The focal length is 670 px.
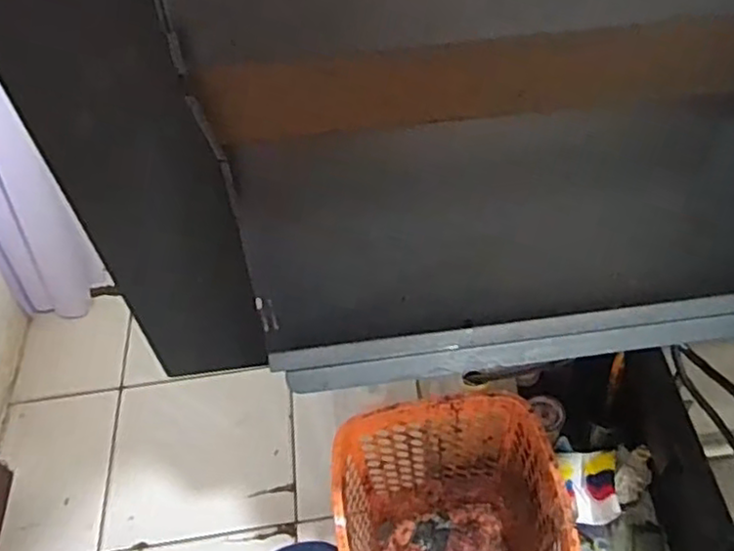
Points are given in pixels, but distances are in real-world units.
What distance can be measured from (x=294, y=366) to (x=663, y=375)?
50.2 cm

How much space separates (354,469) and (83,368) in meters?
0.672

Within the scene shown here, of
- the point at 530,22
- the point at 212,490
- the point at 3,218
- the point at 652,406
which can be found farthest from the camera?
the point at 3,218

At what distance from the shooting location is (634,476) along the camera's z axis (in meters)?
0.805

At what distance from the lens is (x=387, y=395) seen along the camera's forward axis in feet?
2.791

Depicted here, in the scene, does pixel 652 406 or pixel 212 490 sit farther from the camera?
pixel 212 490

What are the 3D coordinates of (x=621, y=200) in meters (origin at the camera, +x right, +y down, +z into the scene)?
(0.161, -0.047, 0.417)

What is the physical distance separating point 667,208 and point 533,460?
50.4cm

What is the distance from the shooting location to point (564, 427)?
0.901 meters

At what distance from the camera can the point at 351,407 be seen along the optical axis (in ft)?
2.872

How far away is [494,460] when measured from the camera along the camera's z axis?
0.951m

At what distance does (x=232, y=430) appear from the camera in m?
1.176

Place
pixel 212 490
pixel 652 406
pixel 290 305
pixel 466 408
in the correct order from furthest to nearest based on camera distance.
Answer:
pixel 212 490 > pixel 466 408 > pixel 652 406 > pixel 290 305

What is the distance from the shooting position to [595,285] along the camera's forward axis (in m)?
0.439

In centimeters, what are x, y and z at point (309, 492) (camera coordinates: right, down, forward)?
(-9.2, 35.1, 107.9)

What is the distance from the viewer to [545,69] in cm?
34.3

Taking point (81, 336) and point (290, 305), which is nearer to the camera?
point (290, 305)

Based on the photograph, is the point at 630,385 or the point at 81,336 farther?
the point at 81,336

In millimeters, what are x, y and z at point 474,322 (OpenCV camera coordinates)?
(72, 32, 446)

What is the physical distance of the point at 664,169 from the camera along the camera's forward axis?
0.404 meters

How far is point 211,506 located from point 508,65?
0.948 metres

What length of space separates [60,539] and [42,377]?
336 mm

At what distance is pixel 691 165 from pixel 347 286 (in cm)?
22.6
